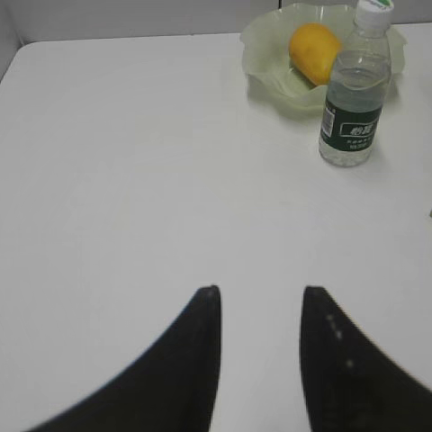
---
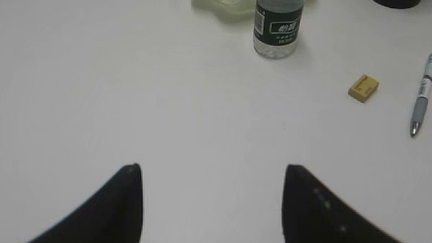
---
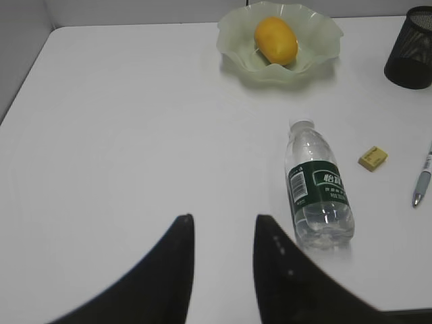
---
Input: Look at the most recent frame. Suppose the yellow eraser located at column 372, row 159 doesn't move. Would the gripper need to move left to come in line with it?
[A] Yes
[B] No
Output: B
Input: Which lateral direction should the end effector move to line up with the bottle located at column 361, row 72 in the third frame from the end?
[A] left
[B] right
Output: B
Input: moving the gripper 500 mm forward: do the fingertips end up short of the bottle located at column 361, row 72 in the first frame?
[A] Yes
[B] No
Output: B
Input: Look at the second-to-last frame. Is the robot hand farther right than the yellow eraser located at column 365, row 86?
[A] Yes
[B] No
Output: B
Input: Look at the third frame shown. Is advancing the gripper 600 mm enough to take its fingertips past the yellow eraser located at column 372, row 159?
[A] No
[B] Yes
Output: B
